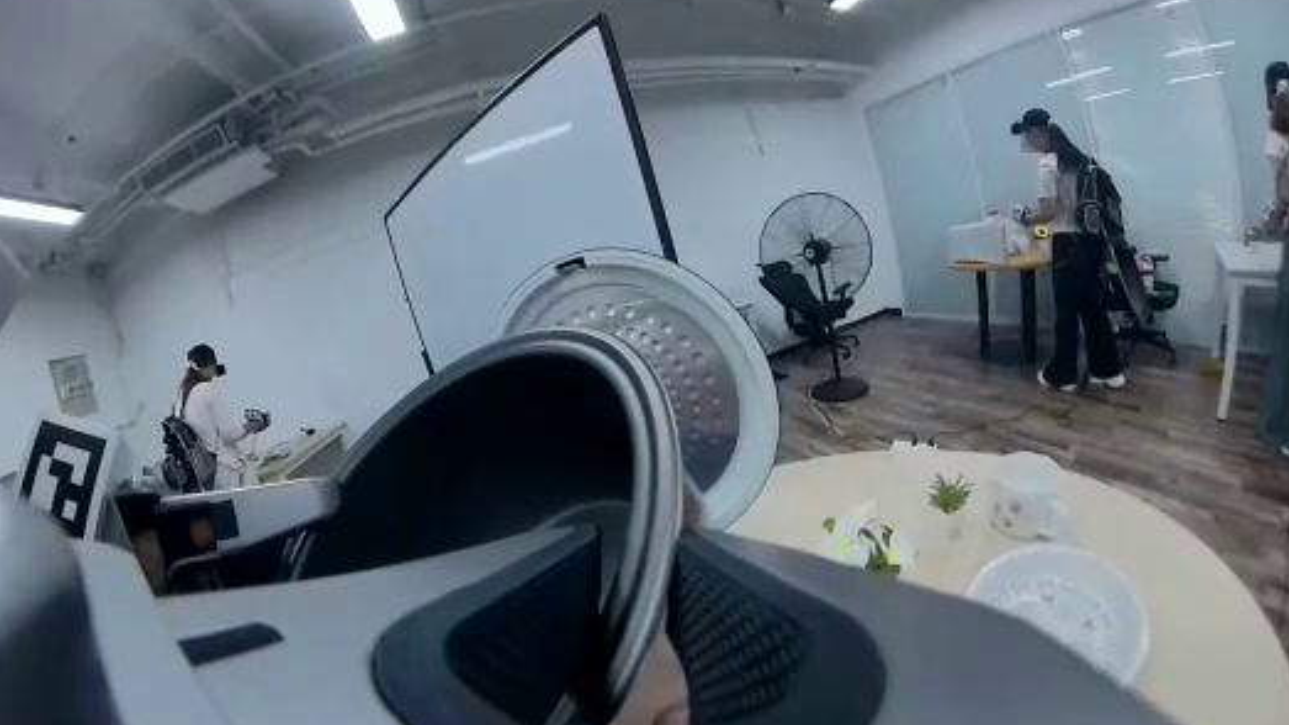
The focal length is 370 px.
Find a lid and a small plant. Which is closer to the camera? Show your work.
Lid: pixel (659, 307), depth: about 27.7 cm
Small plant: pixel (950, 496), depth: about 41.1 cm
Depths: 27.7 < 41.1
Answer: lid
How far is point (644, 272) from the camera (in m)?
0.27
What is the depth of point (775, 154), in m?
3.35
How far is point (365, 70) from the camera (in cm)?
193.6
